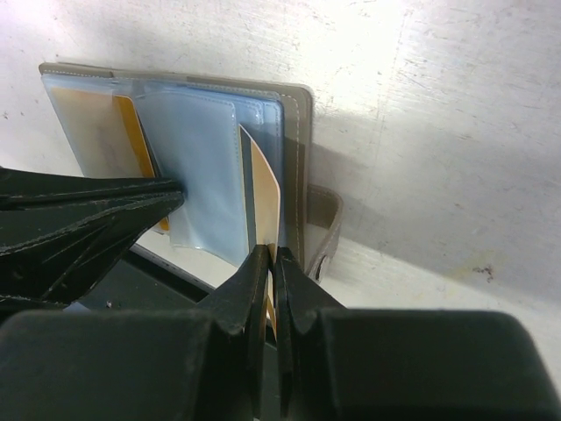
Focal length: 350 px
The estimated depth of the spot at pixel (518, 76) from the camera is 0.10 m.
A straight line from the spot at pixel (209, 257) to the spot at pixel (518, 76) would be 0.18 m long.
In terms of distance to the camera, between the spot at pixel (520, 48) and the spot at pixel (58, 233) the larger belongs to the spot at pixel (58, 233).
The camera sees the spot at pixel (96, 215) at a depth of 0.15 m.
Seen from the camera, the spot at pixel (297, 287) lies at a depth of 0.10 m.
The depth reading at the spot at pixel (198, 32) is 0.14 m.
